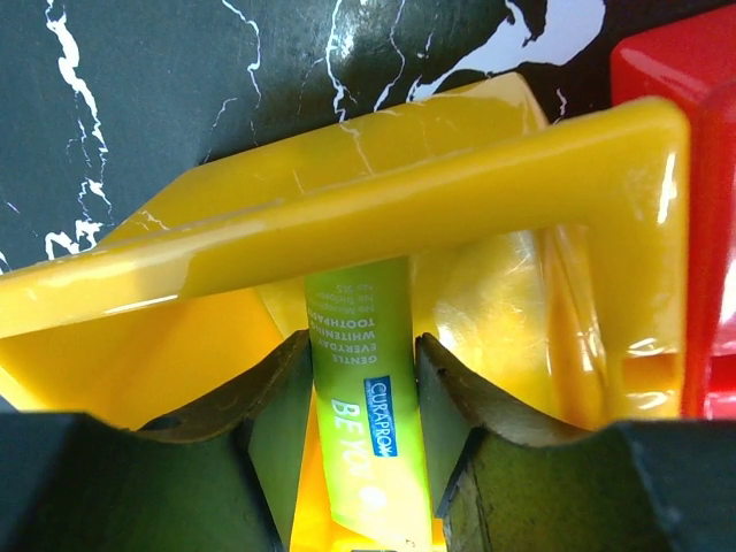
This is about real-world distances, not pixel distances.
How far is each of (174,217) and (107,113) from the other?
5.6cm

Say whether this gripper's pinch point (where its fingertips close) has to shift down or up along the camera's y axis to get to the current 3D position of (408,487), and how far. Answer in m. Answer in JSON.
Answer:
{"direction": "down", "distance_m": 0.042}

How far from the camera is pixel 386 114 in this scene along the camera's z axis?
11.7 cm

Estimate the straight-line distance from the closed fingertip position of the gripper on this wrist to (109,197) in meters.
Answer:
0.100

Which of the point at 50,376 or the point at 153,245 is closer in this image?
the point at 153,245

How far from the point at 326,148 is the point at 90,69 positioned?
3.03 inches

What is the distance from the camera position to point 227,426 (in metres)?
0.068

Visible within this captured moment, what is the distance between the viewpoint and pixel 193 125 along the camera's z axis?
0.133 meters

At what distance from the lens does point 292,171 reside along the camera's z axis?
0.108m

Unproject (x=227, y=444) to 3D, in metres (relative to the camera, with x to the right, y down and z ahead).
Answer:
(-0.018, 0.021, 0.058)

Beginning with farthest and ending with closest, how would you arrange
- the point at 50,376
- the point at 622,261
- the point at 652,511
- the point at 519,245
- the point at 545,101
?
the point at 519,245, the point at 545,101, the point at 50,376, the point at 622,261, the point at 652,511

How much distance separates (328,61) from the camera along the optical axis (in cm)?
11.7

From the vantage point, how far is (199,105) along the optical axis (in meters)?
0.129

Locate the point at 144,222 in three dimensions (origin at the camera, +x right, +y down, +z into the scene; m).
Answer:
(-0.056, -0.014, 0.110)

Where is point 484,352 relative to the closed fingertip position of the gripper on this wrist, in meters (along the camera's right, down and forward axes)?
(0.044, 0.007, 0.013)

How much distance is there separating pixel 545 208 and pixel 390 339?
7.6cm

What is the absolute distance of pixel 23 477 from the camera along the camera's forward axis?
3.1cm

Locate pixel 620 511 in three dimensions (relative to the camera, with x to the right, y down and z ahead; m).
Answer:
(0.021, 0.019, 0.036)

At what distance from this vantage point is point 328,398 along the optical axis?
128mm

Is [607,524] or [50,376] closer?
[607,524]

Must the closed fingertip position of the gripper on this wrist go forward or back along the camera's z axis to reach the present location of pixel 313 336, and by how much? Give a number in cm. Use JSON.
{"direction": "back", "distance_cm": 2.2}

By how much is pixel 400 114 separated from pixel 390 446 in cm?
9.1

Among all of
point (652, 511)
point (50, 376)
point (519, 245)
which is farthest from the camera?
point (519, 245)

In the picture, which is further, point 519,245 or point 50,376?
point 519,245

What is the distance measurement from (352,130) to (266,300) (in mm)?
72

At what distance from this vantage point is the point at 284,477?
0.095 meters

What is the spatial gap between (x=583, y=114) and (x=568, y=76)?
0.011 meters
